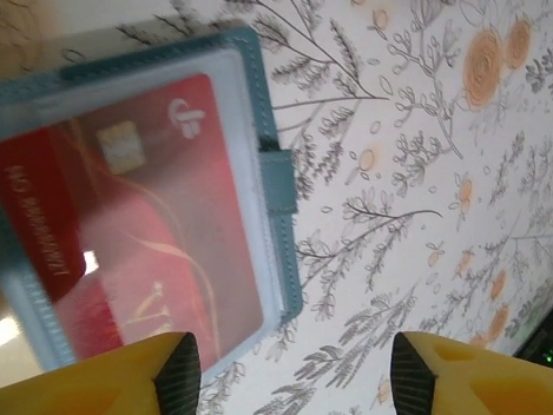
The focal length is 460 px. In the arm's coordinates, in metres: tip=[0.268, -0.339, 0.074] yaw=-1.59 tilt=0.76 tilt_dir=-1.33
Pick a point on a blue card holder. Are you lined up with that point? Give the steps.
Blue card holder: at (276, 190)
Spot straight below the gripper: (183, 278)
Offset right in the picture ~ 0.035 m
Offset up in the picture ~ 0.018 m
Picture right, in the arm's axes = (cos(yaw), sin(yaw)) = (cos(-1.59), sin(-1.59)) = (-0.019, -1.000)
Picture up, in the arm's axes = (-sin(yaw), cos(yaw)) = (1.000, -0.019)
Move = offset right * picture right + offset up * picture up = 0.035 * (-0.019, -1.000) + 0.018 * (1.000, -0.019) = (0.017, -0.035) m
Target = tip + move = (0.268, -0.339) + (0.017, -0.035) = (0.285, -0.374) m
Length of the move = sqrt(0.017**2 + (-0.035)**2) = 0.039 m
Lined up (within 0.02 m)? 0.039 >= 0.02, so no
